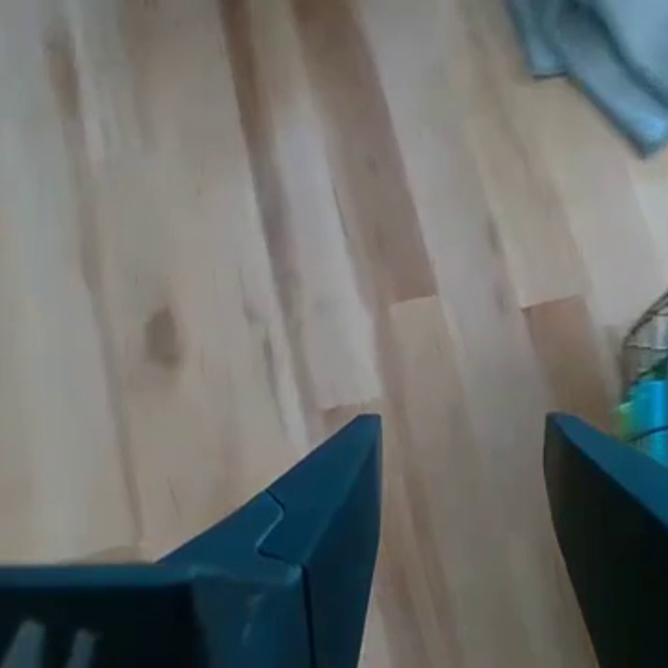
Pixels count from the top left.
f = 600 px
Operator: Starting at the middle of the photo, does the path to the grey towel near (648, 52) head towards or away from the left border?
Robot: Away from
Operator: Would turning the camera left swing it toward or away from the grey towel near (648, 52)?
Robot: Away from
